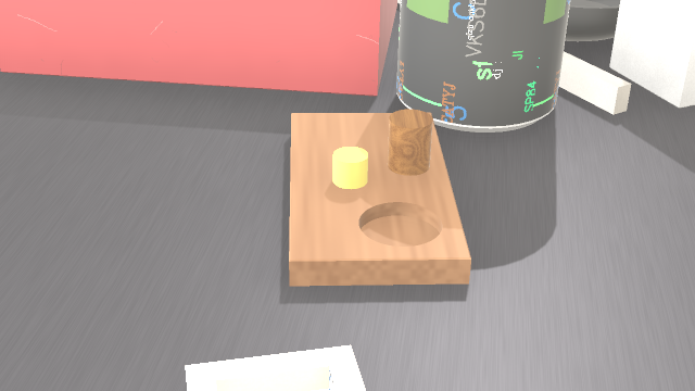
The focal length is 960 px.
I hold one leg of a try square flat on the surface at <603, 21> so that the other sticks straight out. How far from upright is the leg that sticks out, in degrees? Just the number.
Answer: 75
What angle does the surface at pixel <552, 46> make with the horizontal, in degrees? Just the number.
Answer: 90
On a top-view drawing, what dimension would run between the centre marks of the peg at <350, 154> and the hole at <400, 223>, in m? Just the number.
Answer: 0.03
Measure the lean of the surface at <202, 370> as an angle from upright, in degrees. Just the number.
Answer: 90
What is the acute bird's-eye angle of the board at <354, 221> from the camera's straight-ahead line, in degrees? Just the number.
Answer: 3
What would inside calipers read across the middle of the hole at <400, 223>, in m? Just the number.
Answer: 0.03
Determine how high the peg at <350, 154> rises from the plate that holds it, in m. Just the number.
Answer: 0.01
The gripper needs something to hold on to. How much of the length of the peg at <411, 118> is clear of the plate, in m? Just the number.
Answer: 0.02
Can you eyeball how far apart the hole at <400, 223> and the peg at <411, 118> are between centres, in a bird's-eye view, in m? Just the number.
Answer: 0.04
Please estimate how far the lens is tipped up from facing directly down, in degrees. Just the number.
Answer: 60
